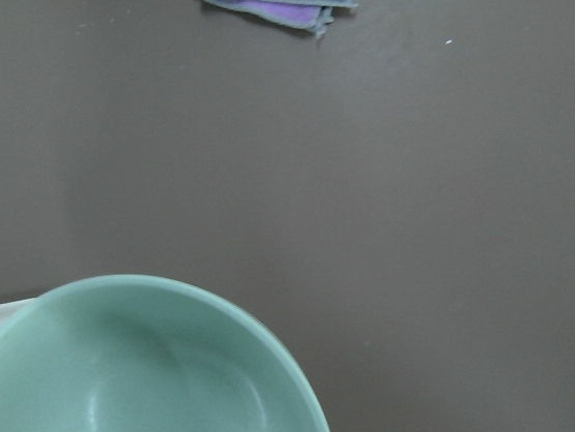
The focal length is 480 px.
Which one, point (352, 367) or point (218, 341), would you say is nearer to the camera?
point (218, 341)

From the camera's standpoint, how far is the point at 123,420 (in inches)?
8.37

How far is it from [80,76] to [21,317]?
288mm

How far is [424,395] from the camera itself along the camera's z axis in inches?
14.55

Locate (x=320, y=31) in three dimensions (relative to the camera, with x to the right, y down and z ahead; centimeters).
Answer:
(2.8, -15.5, 40.4)

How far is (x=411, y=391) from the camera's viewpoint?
37.1 cm

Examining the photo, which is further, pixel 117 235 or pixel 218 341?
pixel 117 235

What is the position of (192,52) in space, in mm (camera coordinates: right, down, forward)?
(-82, -141, 416)

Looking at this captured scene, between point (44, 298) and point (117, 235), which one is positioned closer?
point (44, 298)

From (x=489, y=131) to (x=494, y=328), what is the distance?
0.15 metres

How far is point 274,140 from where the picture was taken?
0.40 metres

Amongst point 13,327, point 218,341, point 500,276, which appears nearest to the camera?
point 13,327

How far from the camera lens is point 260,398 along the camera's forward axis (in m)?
0.22

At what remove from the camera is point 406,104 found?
391 millimetres

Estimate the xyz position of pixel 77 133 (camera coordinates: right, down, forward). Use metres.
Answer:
(-0.183, -0.072, 0.421)

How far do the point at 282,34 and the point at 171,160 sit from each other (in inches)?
5.60

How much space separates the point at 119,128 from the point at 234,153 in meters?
0.10

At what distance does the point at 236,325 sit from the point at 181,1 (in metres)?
0.31

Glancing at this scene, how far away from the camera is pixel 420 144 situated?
38.7 centimetres

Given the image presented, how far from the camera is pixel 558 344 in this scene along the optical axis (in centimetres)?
36.1

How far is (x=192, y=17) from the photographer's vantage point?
41.9 cm

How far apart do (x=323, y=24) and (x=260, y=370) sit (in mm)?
297

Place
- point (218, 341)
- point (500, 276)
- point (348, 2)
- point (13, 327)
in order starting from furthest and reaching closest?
point (348, 2) > point (500, 276) > point (218, 341) > point (13, 327)
